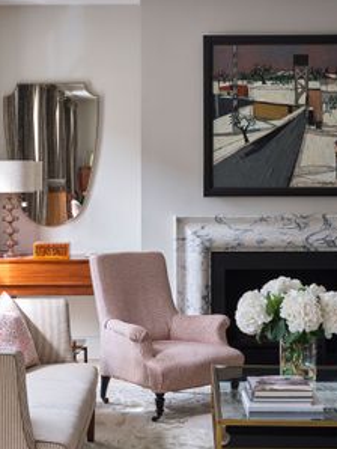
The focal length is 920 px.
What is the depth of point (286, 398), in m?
3.83
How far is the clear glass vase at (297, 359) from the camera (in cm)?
416.4
